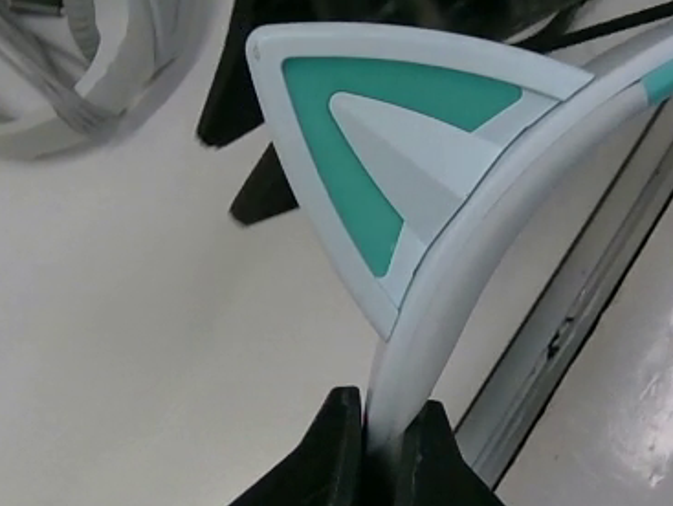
Looking through the camera, pixel x=391, y=248 is about 11.9 centimeters away.
Looking through the camera, pixel x=184, y=492 is about 45.4 centimeters away.
Of pixel x=257, y=37 and pixel x=472, y=363, the one in front from the camera's view is pixel x=257, y=37.
The photo places pixel x=98, y=367 at a depth of 48.6 centimeters.
From the viewpoint of this photo, the cat ear at pixel x=386, y=158 is 11.6 centimeters away.
Between pixel x=219, y=446 and pixel x=472, y=33, the one that lies farther from the camera is pixel x=219, y=446.
